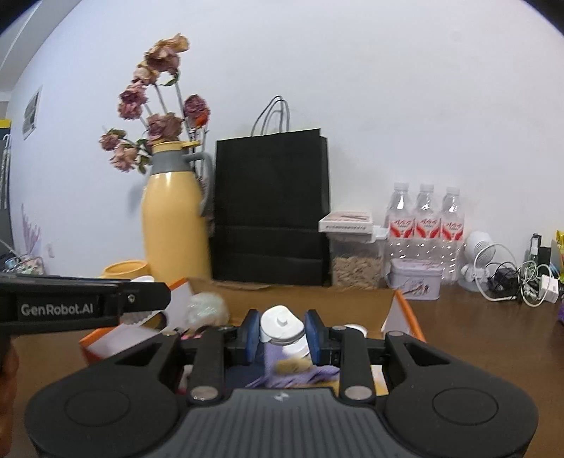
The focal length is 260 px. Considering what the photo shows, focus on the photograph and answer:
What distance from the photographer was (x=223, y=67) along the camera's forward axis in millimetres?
594

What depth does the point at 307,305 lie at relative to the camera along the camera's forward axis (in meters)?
0.368

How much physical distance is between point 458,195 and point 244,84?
60.0 centimetres

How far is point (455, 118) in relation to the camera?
18.05 inches

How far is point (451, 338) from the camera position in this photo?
12.51 inches

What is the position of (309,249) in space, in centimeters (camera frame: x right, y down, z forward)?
(5.4, -0.8, 52.4)

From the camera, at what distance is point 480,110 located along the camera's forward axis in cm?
42.7

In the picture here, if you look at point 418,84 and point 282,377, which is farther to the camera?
point 418,84

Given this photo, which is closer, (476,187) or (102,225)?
(476,187)

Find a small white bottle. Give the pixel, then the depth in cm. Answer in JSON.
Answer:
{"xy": [282, 329], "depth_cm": 12.8}

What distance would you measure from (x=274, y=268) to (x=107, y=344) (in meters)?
0.381

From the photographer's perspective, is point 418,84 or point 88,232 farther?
point 88,232

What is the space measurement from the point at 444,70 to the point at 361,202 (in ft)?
1.387

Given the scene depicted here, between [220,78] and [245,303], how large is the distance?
622 mm

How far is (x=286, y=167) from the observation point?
1.671 feet

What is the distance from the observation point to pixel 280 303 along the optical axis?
1.234 ft

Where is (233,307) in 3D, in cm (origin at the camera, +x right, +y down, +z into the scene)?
(-7.6, 8.2, 39.7)

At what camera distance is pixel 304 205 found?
0.510m
